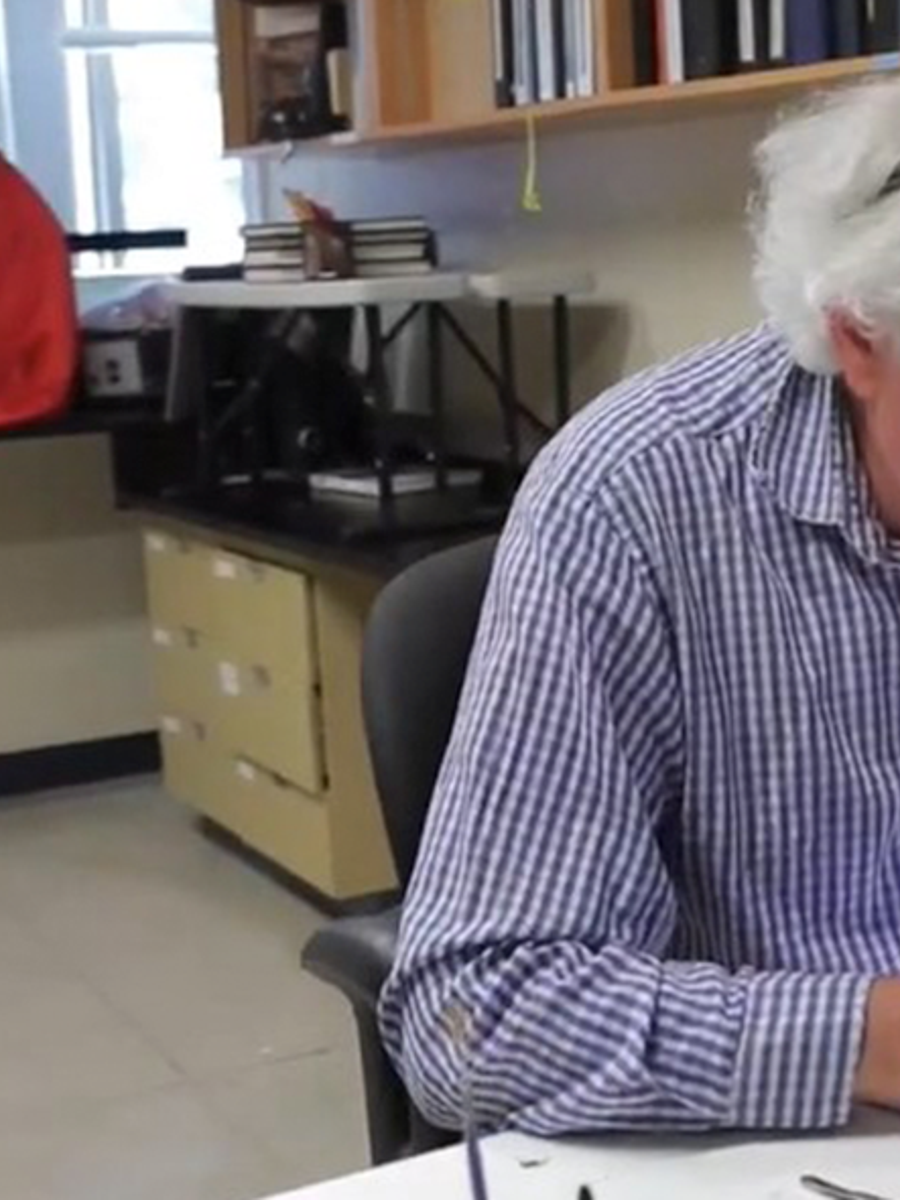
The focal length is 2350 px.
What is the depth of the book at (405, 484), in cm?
368.8
